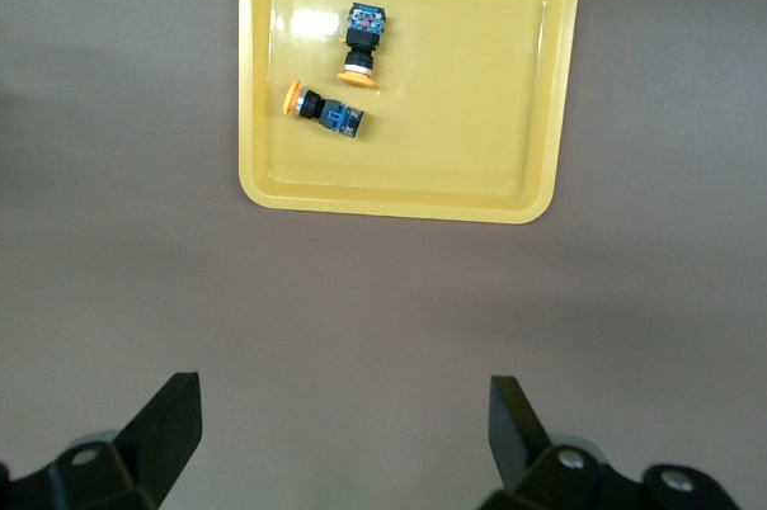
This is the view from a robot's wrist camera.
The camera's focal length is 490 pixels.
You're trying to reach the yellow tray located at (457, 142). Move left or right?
right

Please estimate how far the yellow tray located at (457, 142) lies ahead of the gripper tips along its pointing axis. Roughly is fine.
0.38 m

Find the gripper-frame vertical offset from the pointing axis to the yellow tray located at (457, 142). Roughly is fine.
up: 0.09 m

